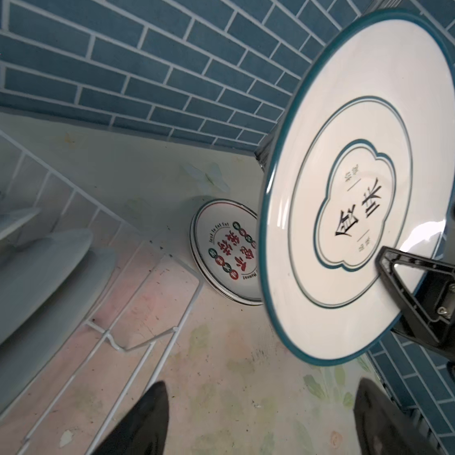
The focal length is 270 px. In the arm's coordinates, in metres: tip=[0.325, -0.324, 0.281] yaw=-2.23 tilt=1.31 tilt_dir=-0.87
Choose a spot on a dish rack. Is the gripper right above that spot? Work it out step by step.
Dish rack: at (109, 350)
Where the gripper would land: below the image
Offset right in the image ≈ -0.001 m
Offset up in the image ≈ 0.102 m
Image right, in the arm's axes = (cos(yaw), sin(yaw)) = (cos(-2.23), sin(-2.23)) = (-0.612, -0.790)
Image up, in the arm's axes = (-sin(yaw), cos(yaw)) = (0.790, -0.612)
Move = offset right × image right + offset up × image up = -0.001 × (-0.612, -0.790) + 0.102 × (0.790, -0.612) = (0.081, -0.062) m
Goal = tip + move = (0.325, -0.324) + (0.081, -0.062) = (0.406, -0.386) m
Length of the move = √(0.081² + (-0.062)²) = 0.102 m
Lined up (within 0.02 m)? 0.102 ≥ 0.02, so no
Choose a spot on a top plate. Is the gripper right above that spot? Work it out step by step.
Top plate: at (361, 173)
Where the gripper would land: below the image
Offset right in the image ≈ 0.046 m
Offset up in the image ≈ 0.112 m
Image right, in the arm's axes = (cos(yaw), sin(yaw)) = (cos(-2.23), sin(-2.23)) = (-0.612, -0.790)
Image up, in the arm's axes = (-sin(yaw), cos(yaw)) = (0.790, -0.612)
Move = offset right × image right + offset up × image up = 0.046 × (-0.612, -0.790) + 0.112 × (0.790, -0.612) = (0.060, -0.105) m
Goal = tip + move = (0.325, -0.324) + (0.060, -0.105) = (0.385, -0.429) m
Length of the move = √(0.060² + (-0.105)²) = 0.121 m
Lined up (within 0.02 m)? 0.121 ≥ 0.02, so no
